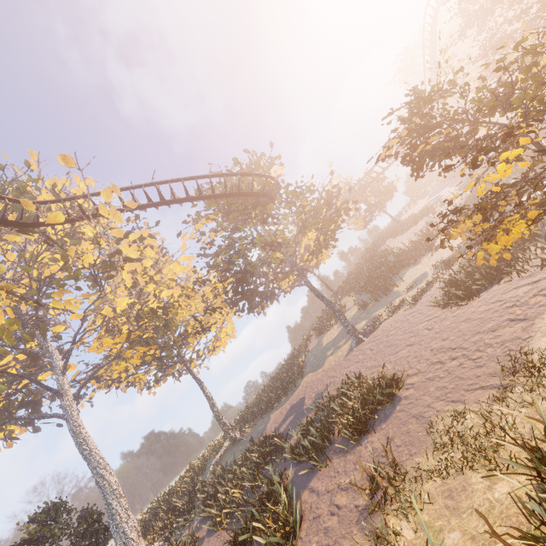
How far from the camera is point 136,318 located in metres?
23.1

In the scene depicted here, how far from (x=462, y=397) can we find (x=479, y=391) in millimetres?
521

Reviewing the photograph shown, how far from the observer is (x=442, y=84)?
7.62 meters

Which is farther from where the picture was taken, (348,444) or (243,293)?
(243,293)

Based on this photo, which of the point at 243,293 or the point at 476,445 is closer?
the point at 476,445

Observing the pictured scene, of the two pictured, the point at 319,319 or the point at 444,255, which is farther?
the point at 319,319

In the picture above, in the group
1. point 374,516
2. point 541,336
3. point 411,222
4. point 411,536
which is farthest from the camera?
point 411,222

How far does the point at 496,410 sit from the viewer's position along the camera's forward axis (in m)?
7.23

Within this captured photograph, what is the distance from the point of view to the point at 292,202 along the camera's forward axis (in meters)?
21.4

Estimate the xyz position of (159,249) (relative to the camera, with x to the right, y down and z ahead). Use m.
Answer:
(-12.12, -2.50, 29.05)

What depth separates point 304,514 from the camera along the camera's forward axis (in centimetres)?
894

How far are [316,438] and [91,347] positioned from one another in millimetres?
18241

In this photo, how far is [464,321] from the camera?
11.6 m

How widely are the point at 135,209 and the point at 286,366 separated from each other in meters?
22.9

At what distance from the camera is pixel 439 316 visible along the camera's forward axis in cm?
1392

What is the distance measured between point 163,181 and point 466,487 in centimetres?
2038

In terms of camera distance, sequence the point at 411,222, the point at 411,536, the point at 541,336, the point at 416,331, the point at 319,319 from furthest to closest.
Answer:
the point at 411,222
the point at 319,319
the point at 416,331
the point at 541,336
the point at 411,536

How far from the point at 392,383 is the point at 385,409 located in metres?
1.18

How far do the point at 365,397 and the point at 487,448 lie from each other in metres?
4.98

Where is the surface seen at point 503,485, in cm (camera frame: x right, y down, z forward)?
(465, 427, 550)

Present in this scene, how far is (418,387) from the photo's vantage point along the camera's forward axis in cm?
1019

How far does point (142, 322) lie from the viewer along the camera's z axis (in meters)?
21.8

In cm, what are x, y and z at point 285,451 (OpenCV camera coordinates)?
(67, 973, 1487)
